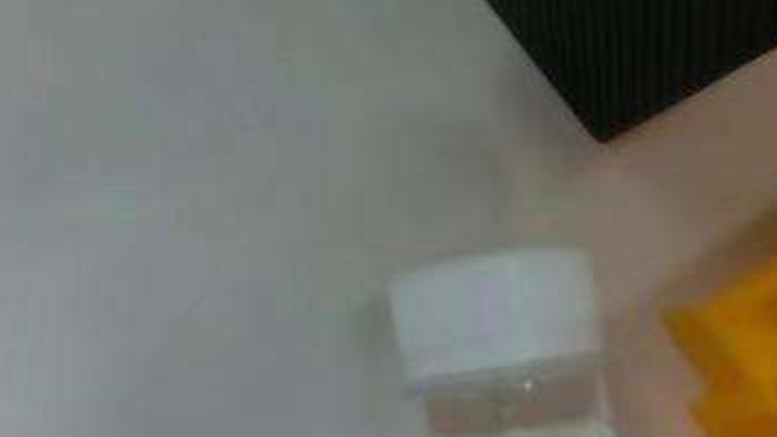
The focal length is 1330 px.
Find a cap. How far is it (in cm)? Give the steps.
Pixel: (484, 314)
Endpoints: (397, 327), (598, 297)
Apparent size = sqrt((598 - 397)**2 + (327 - 297)**2) = 203 px
Real size ~ 3.0 cm
Distance = focal length * real size / apparent size = 1330 * 3.0 / 203 = 19.7 cm
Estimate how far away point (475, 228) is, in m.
0.24
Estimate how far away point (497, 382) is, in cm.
20.0
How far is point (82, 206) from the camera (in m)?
0.23
